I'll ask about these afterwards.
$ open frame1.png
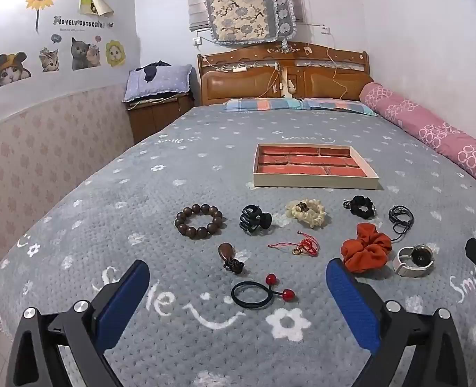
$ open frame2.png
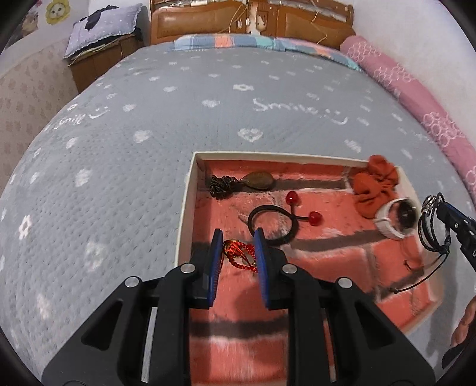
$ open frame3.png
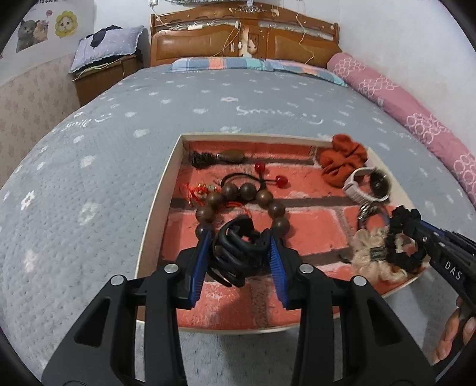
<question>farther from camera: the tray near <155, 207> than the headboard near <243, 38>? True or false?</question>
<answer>False.</answer>
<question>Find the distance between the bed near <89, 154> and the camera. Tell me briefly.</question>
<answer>10.4 inches or so.</answer>
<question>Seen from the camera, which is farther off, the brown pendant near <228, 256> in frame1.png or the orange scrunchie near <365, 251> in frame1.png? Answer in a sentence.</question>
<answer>I think the brown pendant.</answer>
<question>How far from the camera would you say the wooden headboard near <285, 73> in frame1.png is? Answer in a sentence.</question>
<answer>The depth is 70.1 inches.</answer>
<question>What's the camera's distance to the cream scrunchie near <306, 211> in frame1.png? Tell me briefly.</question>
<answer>Approximately 15.6 inches.</answer>
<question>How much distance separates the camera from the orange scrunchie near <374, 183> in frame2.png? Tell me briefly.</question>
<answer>7.3 inches.</answer>
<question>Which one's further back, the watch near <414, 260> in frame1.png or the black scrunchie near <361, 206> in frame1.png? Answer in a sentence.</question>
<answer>That would be the black scrunchie.</answer>
